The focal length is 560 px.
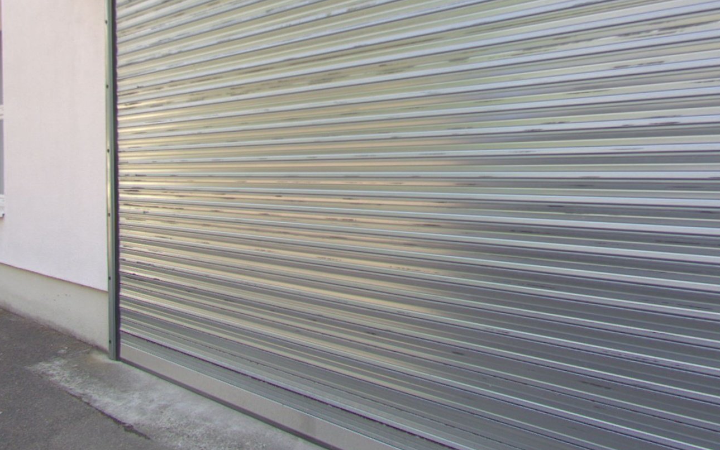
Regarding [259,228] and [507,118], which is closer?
[507,118]

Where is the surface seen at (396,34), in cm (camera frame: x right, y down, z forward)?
(17, -88, 261)

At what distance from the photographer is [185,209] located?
3645 millimetres

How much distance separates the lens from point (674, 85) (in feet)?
6.53

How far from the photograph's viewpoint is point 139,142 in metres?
3.97

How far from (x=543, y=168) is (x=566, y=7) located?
1.99 ft

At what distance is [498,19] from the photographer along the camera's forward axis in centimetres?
220

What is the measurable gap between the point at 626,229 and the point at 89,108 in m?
3.96

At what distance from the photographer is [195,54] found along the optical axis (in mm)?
3474

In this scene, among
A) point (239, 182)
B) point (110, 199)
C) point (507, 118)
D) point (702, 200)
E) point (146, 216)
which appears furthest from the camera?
point (110, 199)

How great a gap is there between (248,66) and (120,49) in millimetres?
1480

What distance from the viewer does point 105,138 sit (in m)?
4.19

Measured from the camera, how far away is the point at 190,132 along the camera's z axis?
3.59 metres

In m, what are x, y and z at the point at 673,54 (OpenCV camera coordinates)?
(1.07, -0.57, 1.98)

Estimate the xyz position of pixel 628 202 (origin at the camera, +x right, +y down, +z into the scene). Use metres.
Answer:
(0.96, -0.09, 2.11)

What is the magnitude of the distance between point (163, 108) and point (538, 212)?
266 cm

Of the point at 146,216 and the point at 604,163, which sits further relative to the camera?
the point at 146,216

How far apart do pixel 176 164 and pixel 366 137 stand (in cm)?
161

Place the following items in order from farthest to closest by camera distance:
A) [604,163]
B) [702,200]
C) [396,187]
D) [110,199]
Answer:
[110,199], [396,187], [604,163], [702,200]

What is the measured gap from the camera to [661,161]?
205 centimetres

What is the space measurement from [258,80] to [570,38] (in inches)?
67.8

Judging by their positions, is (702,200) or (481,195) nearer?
(702,200)

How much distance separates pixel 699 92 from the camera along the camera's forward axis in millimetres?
1960
